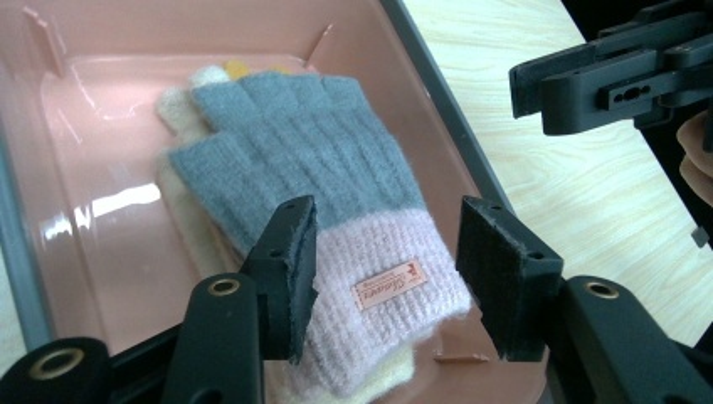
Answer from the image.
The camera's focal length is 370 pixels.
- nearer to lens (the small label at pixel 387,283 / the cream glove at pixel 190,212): small label
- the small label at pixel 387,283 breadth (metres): 0.01
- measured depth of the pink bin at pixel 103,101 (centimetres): 20
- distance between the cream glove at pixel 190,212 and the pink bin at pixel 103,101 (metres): 0.08
